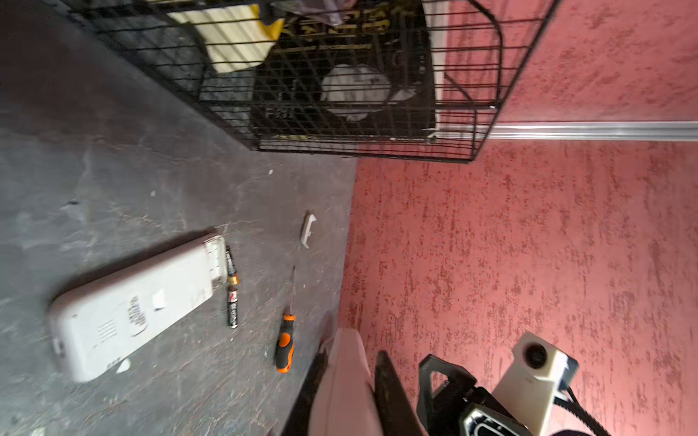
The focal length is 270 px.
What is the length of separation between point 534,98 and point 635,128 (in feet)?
1.019

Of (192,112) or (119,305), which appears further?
(192,112)

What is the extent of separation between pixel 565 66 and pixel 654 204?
0.454m

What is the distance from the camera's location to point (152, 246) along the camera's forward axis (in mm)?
215

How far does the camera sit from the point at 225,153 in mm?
284

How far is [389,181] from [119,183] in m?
0.730

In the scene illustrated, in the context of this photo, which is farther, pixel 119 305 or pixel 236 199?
pixel 236 199

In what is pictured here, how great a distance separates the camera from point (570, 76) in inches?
21.88

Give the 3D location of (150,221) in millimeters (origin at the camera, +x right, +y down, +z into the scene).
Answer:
(-155, 3, 211)

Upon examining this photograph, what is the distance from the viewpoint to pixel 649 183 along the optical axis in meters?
0.690

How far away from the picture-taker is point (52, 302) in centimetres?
15.8

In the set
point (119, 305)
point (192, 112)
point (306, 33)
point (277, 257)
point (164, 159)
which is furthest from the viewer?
point (277, 257)

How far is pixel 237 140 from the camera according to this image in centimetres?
29.7

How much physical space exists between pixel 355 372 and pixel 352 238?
777 millimetres

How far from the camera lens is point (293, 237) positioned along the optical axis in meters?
0.455

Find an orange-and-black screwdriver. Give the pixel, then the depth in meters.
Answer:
(284, 344), 0.423 meters

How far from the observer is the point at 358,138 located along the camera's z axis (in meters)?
0.284

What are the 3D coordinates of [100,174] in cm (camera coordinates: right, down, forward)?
(-16.2, -2.6, 17.5)
